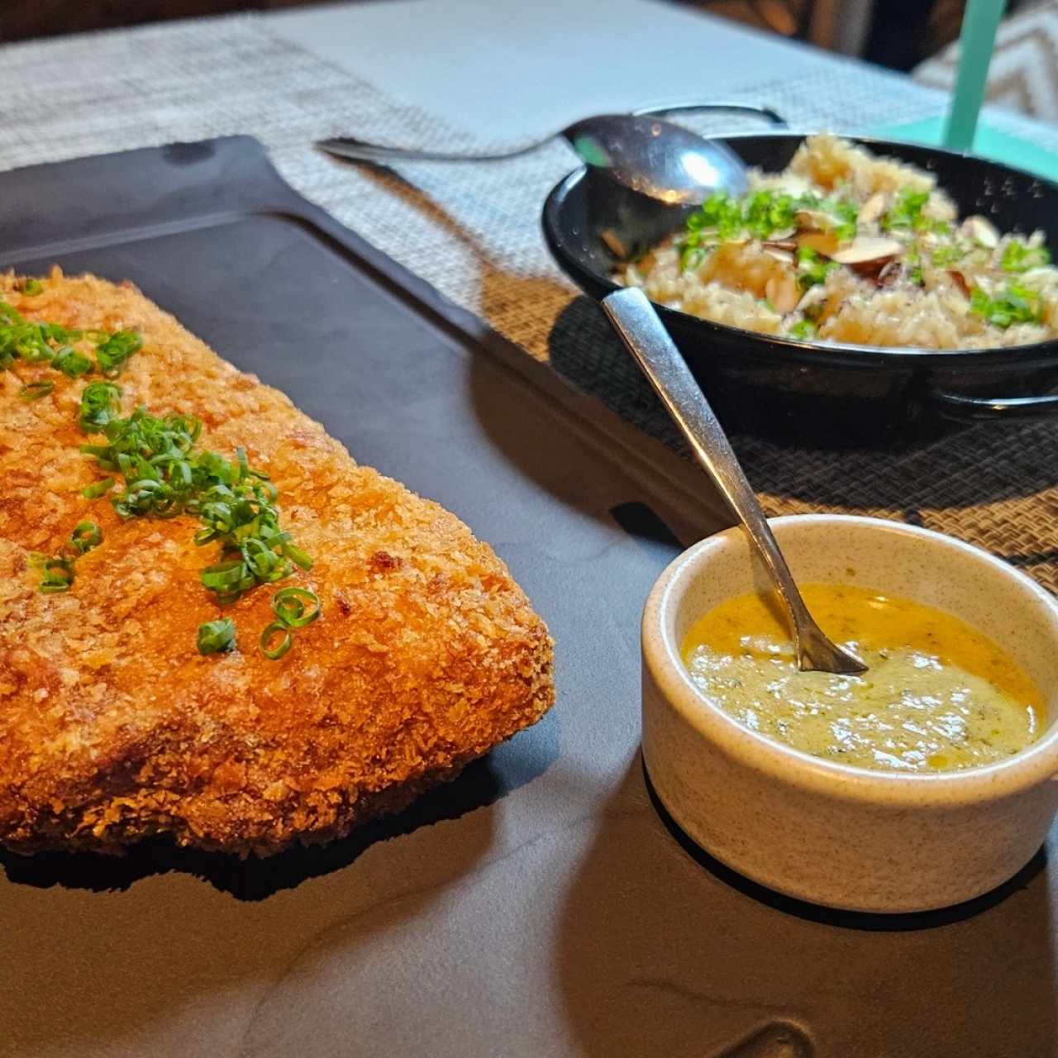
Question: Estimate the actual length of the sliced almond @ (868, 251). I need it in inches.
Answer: 0.7 in

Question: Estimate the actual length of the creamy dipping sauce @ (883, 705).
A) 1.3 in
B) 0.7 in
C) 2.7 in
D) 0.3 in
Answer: C

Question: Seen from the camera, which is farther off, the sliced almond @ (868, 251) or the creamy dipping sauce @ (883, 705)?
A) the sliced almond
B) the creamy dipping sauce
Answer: A

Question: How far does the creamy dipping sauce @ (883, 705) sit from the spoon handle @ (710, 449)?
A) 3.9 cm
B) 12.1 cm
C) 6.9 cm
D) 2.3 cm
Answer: C

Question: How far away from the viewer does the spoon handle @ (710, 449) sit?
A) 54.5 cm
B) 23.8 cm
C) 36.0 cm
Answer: C

